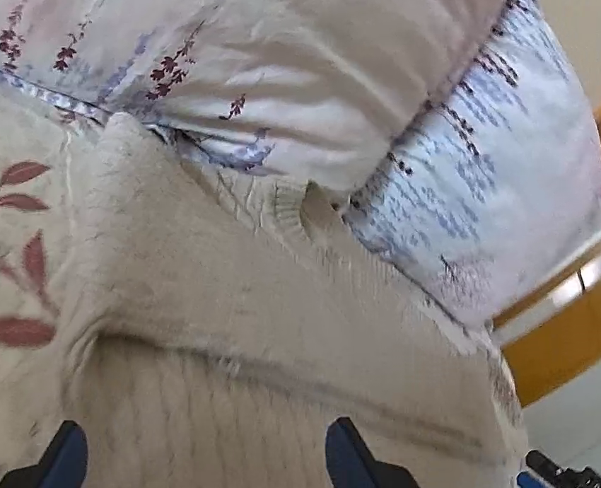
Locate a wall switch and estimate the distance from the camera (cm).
Not visible.

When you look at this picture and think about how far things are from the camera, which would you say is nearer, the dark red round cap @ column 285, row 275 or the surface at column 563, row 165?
No dark red round cap visible.

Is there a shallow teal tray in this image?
No.

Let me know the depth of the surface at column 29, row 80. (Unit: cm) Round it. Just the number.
23

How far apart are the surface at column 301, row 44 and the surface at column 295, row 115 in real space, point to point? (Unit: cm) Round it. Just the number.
6

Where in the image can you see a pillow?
column 141, row 1

